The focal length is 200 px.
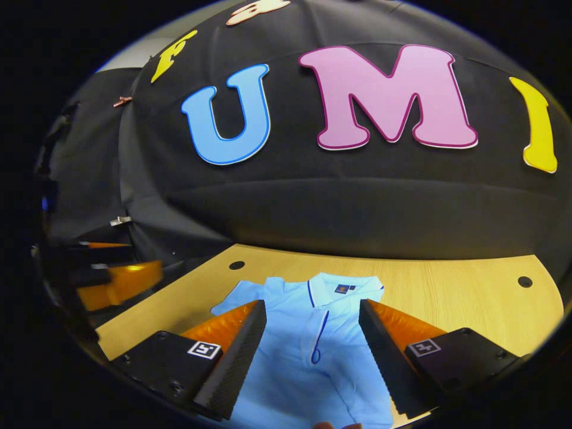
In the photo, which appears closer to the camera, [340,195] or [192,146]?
[340,195]

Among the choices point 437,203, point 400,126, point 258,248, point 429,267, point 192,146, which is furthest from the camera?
point 258,248

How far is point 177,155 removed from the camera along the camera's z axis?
21.04 inches

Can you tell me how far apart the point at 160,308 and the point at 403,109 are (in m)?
0.768

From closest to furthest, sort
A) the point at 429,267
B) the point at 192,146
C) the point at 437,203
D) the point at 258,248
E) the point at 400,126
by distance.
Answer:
the point at 400,126
the point at 437,203
the point at 429,267
the point at 192,146
the point at 258,248

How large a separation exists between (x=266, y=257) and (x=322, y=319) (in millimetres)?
331

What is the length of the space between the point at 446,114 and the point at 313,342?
1.750 ft

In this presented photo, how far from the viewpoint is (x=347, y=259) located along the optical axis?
0.503m

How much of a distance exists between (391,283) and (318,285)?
0.171m

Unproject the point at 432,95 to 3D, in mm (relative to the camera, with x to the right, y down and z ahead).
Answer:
(259, -261, 206)

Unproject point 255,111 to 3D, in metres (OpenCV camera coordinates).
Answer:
(-0.078, -0.268, 0.378)

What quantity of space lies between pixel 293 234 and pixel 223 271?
259 millimetres

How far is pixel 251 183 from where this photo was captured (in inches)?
19.68

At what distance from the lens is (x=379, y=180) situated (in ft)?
1.162

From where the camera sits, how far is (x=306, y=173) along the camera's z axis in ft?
1.371

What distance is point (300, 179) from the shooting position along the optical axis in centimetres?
43.3

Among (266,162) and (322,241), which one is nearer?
(266,162)

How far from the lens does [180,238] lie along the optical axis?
2.366ft

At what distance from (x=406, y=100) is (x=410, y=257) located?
43.9 cm

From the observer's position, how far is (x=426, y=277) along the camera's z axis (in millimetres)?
331

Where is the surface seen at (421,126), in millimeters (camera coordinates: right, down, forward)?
(243, -192, 252)

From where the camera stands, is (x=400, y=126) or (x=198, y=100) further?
(x=198, y=100)

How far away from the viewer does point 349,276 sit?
427mm
